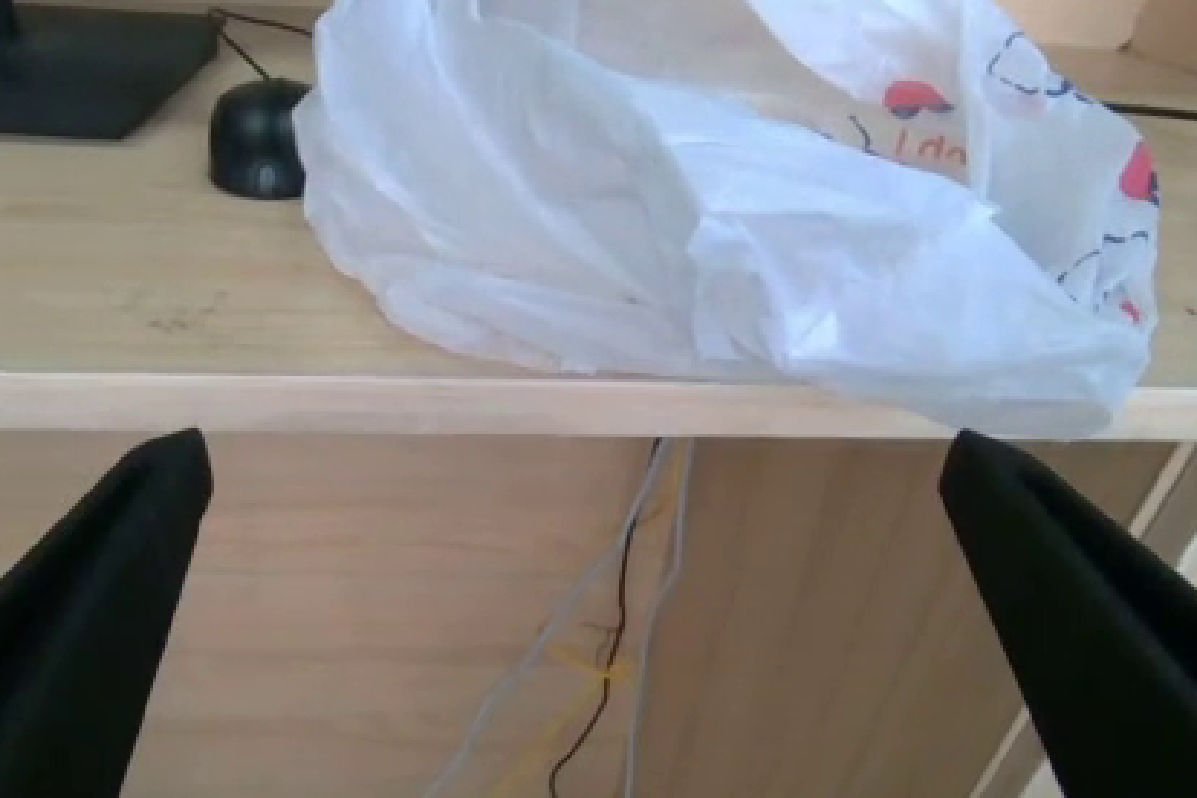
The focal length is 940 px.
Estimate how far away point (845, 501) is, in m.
0.551
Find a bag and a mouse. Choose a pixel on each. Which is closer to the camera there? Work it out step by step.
Bag: at (750, 160), depth: about 17.1 cm
Mouse: at (255, 137), depth: about 36.2 cm
Depths: 17.1 < 36.2
Closer to the camera: bag
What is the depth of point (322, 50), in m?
0.291
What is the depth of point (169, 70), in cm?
46.2
